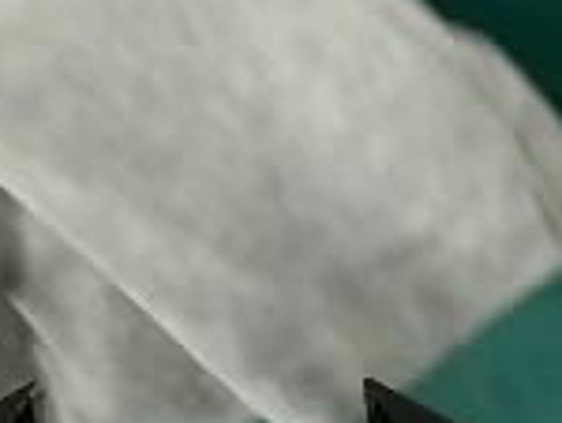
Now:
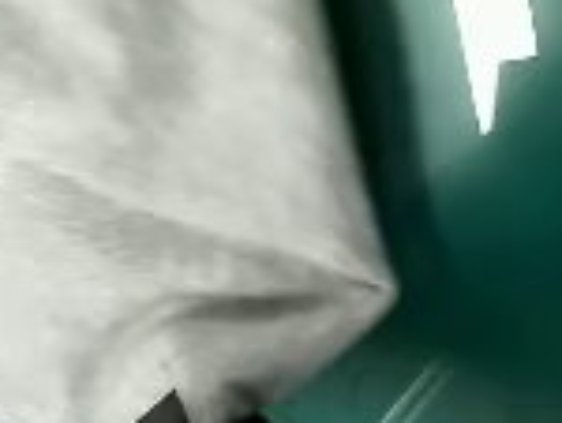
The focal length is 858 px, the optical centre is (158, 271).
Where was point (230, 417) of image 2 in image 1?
on the gripper
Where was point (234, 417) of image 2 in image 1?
on the gripper
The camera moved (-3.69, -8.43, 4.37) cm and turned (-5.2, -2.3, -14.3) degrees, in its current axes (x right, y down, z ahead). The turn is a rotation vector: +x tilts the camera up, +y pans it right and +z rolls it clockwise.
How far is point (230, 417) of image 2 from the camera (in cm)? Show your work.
In image 1: it moves with the camera, so can't triangulate
Depth ≈ 14.3 cm
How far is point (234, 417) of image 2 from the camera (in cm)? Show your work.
In image 1: it moves with the camera, so can't triangulate
Depth ≈ 14.2 cm
